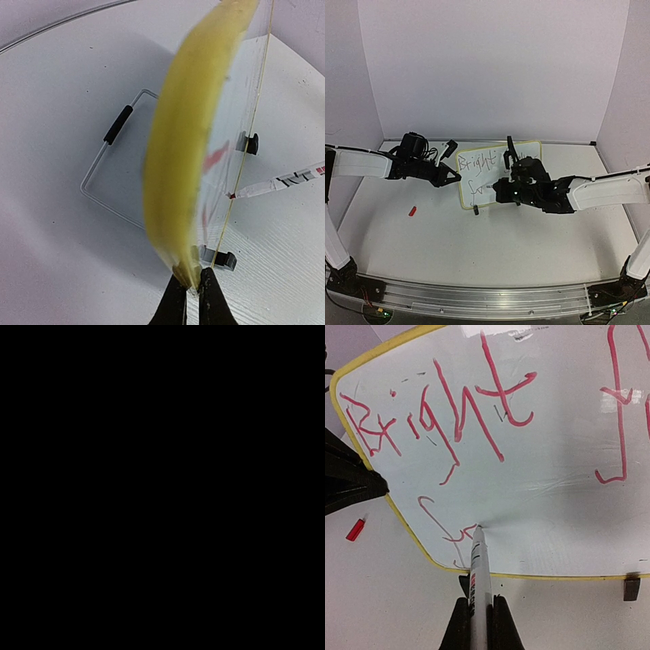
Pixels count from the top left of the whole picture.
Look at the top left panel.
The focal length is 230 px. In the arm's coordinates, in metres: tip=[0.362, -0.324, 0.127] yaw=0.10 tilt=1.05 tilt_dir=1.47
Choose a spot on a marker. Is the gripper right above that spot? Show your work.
Marker: at (289, 181)
Spot straight below the gripper: (152, 281)
Error right in the image ≈ 0.070 m
Error up in the image ≈ 0.061 m
Image right, in the arm's axes = (cos(yaw), sin(yaw)) = (cos(0.10), sin(0.10)) = (0.995, 0.100)
Image up, in the arm's axes = (-sin(yaw), cos(yaw)) = (-0.100, 0.995)
Move = error right × image right + error up × image up = 0.070 × (0.995, 0.100) + 0.061 × (-0.100, 0.995) = (0.064, 0.068) m
Target = tip + move = (0.362, -0.324) + (0.064, 0.068) = (0.426, -0.256) m
Distance to move = √(0.064² + 0.068²) = 0.093 m
Lined up (within 0.02 m)? 0.093 ≥ 0.02, so no
